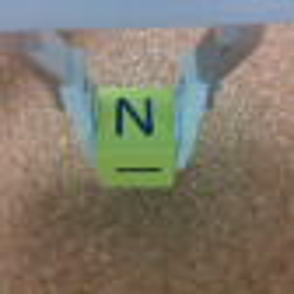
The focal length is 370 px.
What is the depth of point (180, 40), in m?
0.268
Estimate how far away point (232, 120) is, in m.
0.229
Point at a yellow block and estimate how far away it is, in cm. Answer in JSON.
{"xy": [134, 141], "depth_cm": 16.6}
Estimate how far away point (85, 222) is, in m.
0.201
